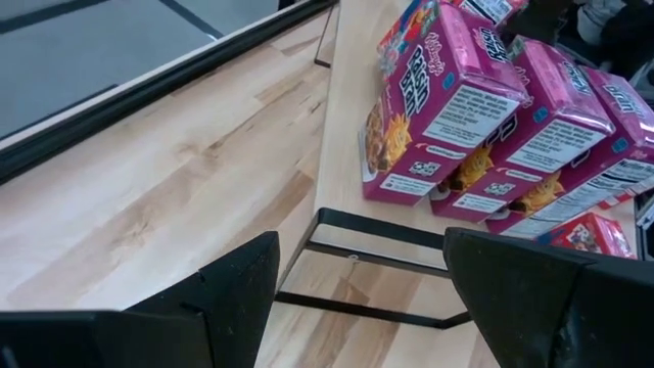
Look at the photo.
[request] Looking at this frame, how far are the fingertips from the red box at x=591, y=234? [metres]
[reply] 0.400 m from the fingertips.
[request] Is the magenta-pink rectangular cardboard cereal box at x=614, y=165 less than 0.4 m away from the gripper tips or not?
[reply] yes
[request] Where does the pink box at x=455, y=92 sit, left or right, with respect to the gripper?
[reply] Easy: right.
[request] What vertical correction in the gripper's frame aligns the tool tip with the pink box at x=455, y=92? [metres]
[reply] Shift 0.043 m up.
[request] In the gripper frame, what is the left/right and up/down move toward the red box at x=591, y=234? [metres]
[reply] Go 0.292 m right and 0.126 m down.
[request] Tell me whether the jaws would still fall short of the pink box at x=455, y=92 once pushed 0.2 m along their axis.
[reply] no
